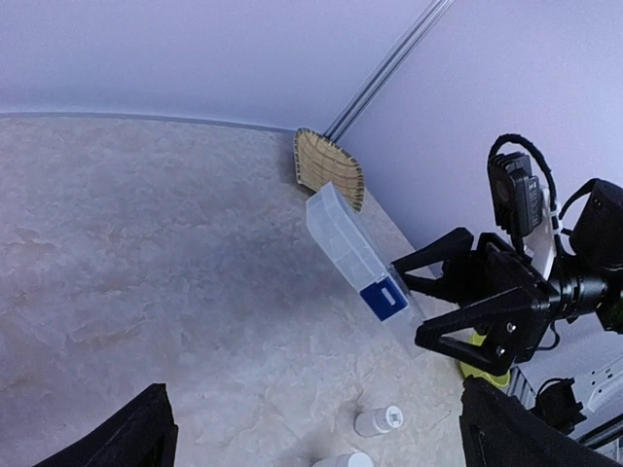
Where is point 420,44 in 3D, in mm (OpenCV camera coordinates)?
(257, -455, 713)

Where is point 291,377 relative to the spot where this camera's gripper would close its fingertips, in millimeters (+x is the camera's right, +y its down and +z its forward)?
(-24, 100, 247)

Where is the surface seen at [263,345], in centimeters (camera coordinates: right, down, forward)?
(-5.2, 11.8, 34.8)

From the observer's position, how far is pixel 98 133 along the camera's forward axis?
0.394m

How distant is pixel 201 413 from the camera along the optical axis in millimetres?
261

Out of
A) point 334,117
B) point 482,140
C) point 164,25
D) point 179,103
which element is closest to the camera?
point 164,25

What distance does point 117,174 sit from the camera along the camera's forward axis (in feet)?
1.231

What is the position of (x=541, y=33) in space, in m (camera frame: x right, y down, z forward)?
(0.485, -0.425, 0.528)

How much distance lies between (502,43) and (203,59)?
0.613 m

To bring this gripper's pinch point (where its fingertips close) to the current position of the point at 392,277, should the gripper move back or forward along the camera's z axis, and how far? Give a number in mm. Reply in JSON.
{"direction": "forward", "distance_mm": 104}

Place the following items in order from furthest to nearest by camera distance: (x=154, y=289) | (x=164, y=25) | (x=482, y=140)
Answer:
(x=482, y=140)
(x=164, y=25)
(x=154, y=289)

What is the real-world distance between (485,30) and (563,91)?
0.221m

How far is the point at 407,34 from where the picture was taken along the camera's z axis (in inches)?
27.58

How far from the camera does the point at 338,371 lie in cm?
38.2

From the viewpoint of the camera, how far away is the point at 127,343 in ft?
0.859

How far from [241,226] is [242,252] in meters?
0.046

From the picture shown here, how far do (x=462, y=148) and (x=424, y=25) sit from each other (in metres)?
0.309

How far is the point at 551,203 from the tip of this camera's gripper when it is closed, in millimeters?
199

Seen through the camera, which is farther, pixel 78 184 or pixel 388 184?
pixel 388 184

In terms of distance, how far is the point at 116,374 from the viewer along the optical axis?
23.8 cm

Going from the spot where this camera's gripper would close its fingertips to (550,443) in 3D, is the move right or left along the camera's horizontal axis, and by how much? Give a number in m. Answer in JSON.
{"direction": "right", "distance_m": 0.050}

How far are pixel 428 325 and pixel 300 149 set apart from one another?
500 millimetres

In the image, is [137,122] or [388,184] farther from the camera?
[388,184]

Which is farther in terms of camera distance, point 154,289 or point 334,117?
point 334,117

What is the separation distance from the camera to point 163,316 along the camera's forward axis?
11.87 inches

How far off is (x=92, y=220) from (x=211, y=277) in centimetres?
14.7

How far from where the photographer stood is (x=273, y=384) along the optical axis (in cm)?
32.2
